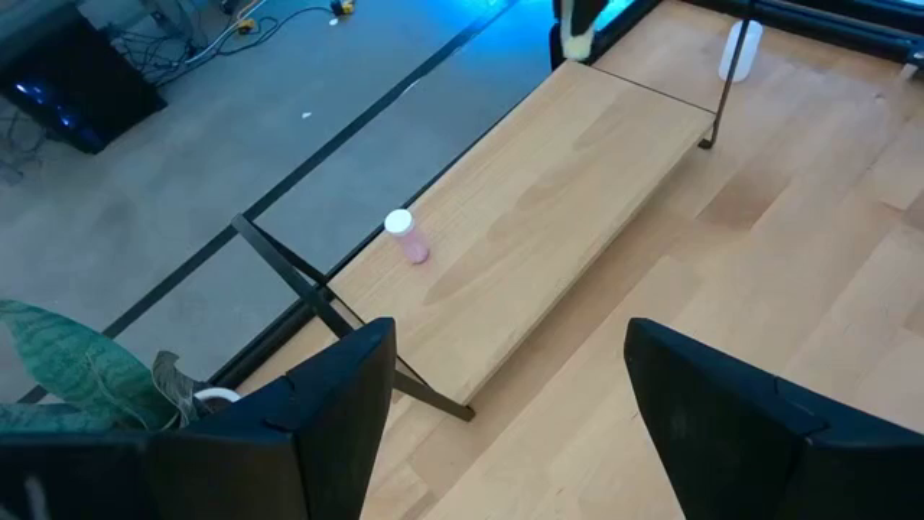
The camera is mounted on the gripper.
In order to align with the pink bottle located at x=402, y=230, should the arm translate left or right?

left

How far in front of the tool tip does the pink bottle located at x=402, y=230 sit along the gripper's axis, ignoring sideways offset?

12.6 inches

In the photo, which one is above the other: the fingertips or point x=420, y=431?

the fingertips

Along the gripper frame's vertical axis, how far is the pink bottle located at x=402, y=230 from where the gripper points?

2.5 inches down

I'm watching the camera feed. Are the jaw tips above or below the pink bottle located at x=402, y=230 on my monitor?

below

